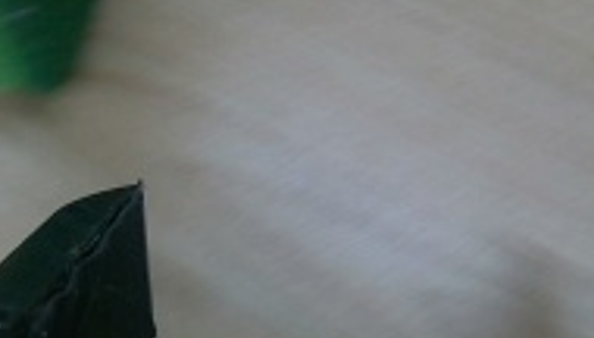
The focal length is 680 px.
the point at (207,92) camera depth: 5 inches.
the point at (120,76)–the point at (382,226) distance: 2 inches.
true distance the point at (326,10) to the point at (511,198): 2 inches.
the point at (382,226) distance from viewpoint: 5 inches.
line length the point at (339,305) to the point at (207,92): 2 inches.
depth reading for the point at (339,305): 5 inches.
